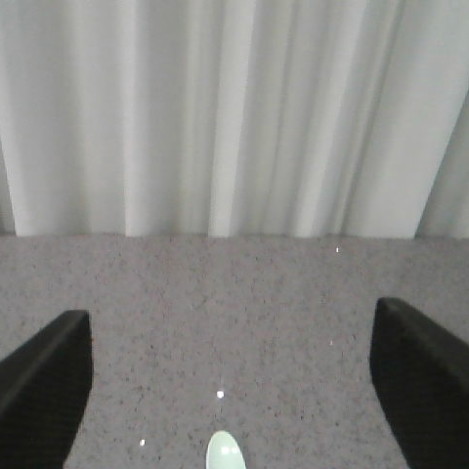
- distance, fingertips to the pale mint spoon: 0.351 m.
